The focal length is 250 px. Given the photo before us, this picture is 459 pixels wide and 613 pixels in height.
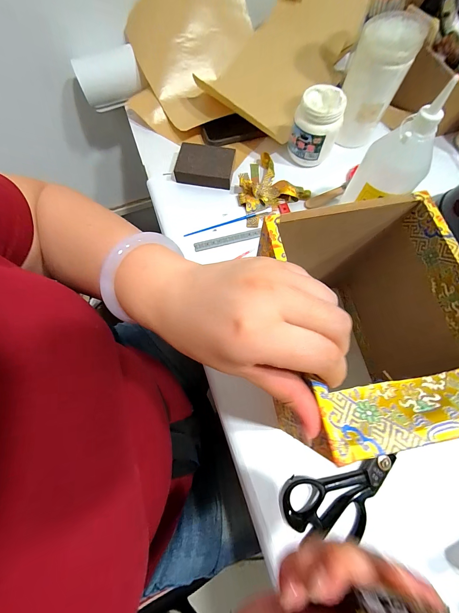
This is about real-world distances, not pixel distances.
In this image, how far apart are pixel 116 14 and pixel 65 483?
2.254 feet

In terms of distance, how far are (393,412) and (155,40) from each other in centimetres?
83.9

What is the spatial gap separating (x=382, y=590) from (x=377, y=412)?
9.3 cm

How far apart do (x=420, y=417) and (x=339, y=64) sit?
2.187 ft

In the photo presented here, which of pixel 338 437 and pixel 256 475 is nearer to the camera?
pixel 338 437

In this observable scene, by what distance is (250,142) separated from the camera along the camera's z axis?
47.7cm

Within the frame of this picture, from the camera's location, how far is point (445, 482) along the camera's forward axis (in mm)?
307

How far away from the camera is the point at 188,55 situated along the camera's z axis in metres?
0.468

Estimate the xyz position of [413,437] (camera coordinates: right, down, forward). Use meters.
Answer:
(0.111, 0.079, 0.152)

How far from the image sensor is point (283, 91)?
57.4cm

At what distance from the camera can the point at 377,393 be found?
171mm

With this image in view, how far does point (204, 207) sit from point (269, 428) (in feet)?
1.237

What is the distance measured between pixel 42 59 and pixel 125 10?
0.203m

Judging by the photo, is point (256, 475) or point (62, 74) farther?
point (62, 74)

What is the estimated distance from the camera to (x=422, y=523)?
290mm

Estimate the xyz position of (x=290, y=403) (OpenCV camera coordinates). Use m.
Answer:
(0.039, 0.061, 0.159)

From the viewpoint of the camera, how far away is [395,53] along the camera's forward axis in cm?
34.4

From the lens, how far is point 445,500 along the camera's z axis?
298mm

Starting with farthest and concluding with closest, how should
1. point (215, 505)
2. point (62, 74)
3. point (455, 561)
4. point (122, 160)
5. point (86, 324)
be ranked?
point (122, 160) > point (62, 74) > point (215, 505) > point (455, 561) > point (86, 324)

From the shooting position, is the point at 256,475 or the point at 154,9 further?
the point at 154,9

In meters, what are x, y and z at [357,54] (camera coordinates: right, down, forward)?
(0.189, -0.370, 0.370)

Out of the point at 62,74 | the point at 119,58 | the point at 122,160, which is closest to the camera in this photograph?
the point at 119,58

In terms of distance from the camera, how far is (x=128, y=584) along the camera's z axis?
0.537 ft
